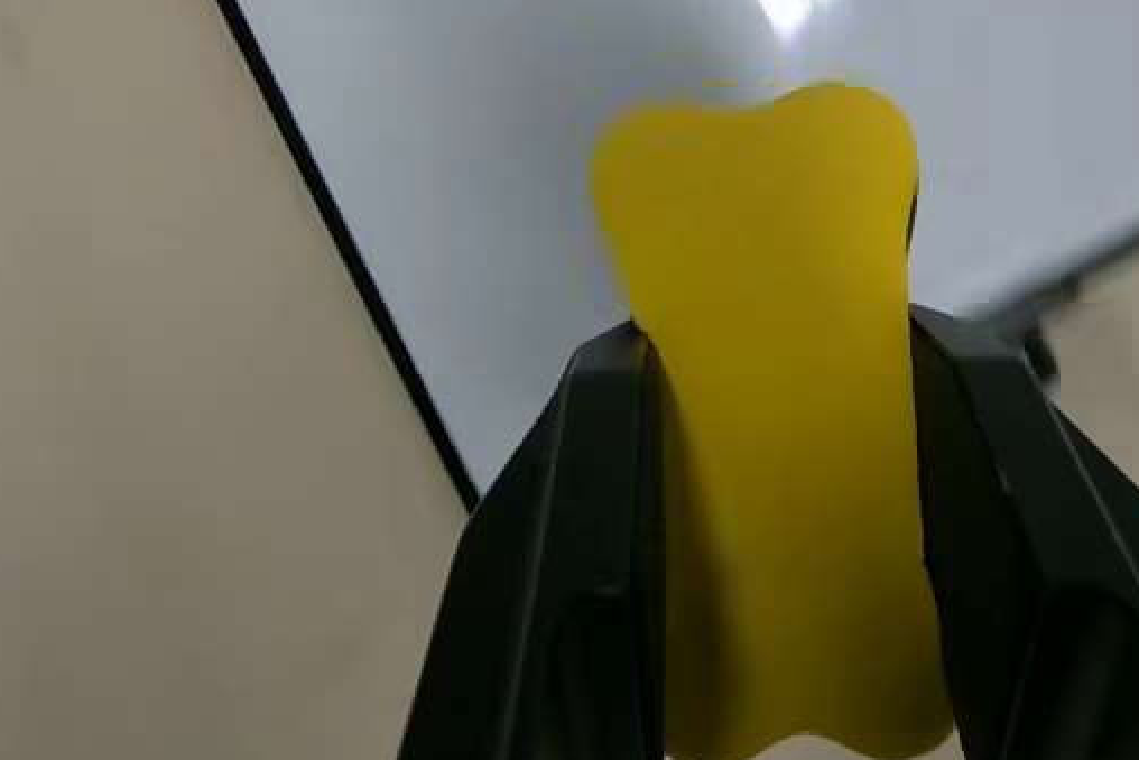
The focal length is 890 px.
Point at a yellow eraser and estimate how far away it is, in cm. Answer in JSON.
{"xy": [781, 382], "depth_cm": 8.4}
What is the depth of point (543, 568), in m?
0.062
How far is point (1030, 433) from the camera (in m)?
0.070
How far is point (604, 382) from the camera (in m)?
0.078
